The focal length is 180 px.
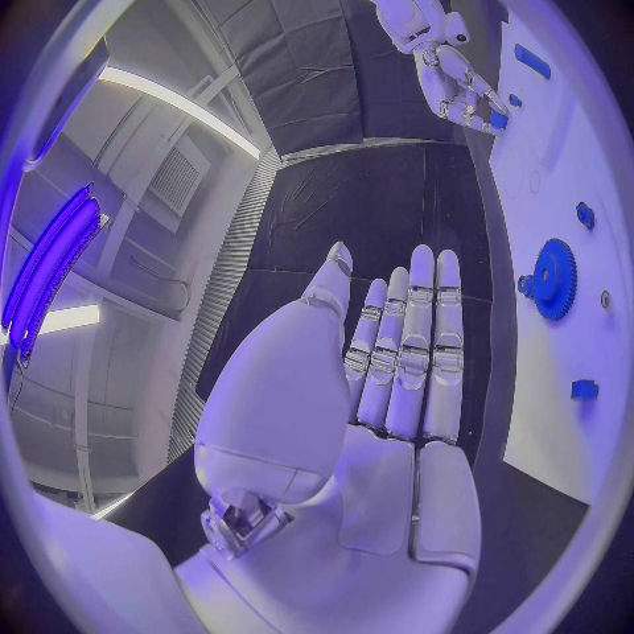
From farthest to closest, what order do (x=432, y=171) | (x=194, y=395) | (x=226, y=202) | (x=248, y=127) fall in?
(x=248, y=127) > (x=226, y=202) > (x=194, y=395) > (x=432, y=171)

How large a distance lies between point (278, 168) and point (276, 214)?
20.00 inches

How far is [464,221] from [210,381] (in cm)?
152.7

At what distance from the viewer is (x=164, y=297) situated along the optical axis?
1389 millimetres

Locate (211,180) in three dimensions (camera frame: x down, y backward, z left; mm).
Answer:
(-1409, -1767, 1364)

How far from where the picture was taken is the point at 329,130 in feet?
3.126

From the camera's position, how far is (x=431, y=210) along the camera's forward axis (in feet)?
2.255

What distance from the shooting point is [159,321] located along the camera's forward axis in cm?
131.3

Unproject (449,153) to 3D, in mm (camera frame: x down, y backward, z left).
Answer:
(-780, -715, -765)

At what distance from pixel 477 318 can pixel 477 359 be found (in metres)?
0.128

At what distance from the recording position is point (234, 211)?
1.392m

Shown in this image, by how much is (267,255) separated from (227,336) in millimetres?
459

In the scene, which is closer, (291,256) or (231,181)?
(291,256)

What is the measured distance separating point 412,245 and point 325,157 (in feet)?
2.742

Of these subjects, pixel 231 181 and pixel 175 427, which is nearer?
pixel 175 427

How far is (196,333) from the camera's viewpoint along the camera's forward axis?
3.917 ft

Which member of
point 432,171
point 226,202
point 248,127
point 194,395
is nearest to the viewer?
point 432,171

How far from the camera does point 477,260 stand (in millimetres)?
560

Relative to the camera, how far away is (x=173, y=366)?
47.70 inches

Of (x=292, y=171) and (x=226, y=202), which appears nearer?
(x=292, y=171)

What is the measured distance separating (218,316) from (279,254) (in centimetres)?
55.5

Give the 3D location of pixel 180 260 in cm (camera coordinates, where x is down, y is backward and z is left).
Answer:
(-49.3, -151.2, 146.8)

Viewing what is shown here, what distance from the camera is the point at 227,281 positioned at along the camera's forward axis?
3.799ft
